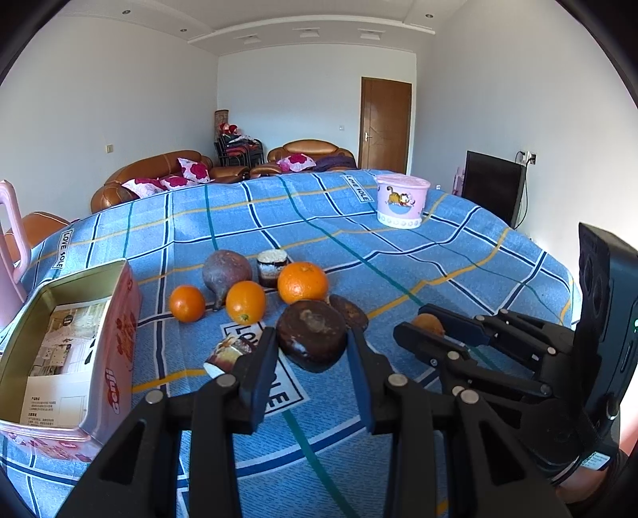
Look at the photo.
Is a finger opening of 5 centimeters wide enough for the dark brown round fruit @ (311, 330)? Write 1 for yes and 0 for no. -> 1
So to get the dark brown round fruit @ (311, 330) to the pink tin @ (402, 195), are we moving it closer to the camera or farther from the camera? -> farther
On the screen, to get to the dark brown round fruit @ (311, 330), which vertical direction does the pink tin @ (402, 195) need to take? -> down
